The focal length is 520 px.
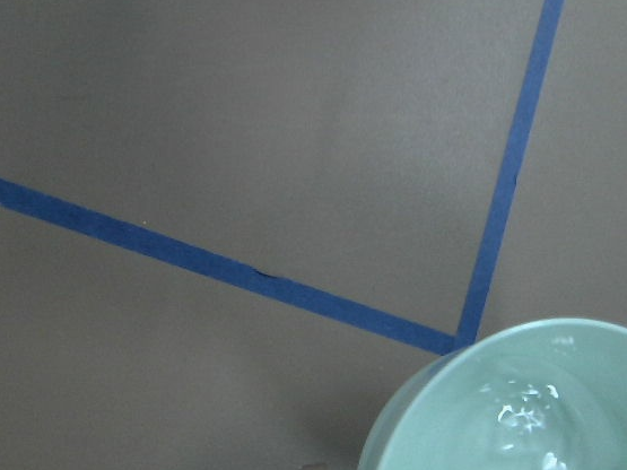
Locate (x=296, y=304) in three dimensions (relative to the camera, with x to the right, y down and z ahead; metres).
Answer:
(-0.007, 0.029, 0.221)

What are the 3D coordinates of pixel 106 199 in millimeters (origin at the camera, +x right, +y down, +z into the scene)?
(-83, -14, 212)

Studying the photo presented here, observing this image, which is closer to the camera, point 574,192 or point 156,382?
point 156,382

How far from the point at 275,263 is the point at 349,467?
91 millimetres

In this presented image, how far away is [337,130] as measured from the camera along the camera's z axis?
0.231 m

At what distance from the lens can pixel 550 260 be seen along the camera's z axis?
244mm

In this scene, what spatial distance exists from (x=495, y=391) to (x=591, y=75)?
162mm

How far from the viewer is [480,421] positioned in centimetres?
20.9

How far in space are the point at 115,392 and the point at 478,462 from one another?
0.147m

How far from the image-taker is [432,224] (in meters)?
0.235

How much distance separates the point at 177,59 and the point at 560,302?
0.667ft

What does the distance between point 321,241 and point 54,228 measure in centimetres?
10.7

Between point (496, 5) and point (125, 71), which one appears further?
point (496, 5)

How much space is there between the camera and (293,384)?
0.717 feet

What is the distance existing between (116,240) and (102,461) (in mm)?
86

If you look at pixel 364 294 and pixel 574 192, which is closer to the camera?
pixel 364 294

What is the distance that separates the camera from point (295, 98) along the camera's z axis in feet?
0.752

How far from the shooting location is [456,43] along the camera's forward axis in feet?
0.803

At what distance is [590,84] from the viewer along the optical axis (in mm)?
255

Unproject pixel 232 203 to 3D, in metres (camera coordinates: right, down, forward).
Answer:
(-0.034, -0.013, 0.221)

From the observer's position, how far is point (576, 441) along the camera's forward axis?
0.674ft
